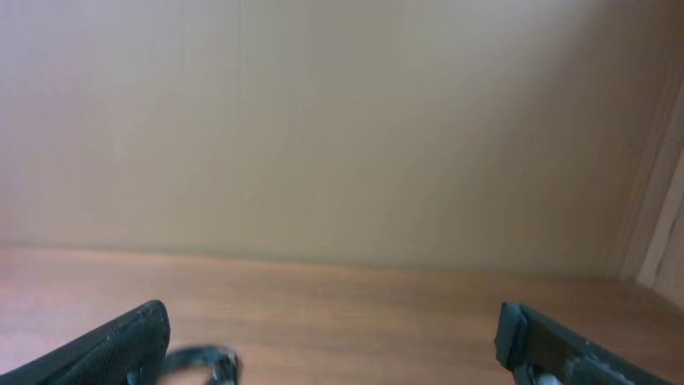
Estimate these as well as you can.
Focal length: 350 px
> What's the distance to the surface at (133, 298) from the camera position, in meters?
Somewhere near 0.555 m.
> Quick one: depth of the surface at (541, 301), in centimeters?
The depth is 58.6 cm.
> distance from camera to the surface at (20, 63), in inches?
Its depth is about 24.4 in.
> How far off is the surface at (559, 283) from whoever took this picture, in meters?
The depth is 0.642 m.
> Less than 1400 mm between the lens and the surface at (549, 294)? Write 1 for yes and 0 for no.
1
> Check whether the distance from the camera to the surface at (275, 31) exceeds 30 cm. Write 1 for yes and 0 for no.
1
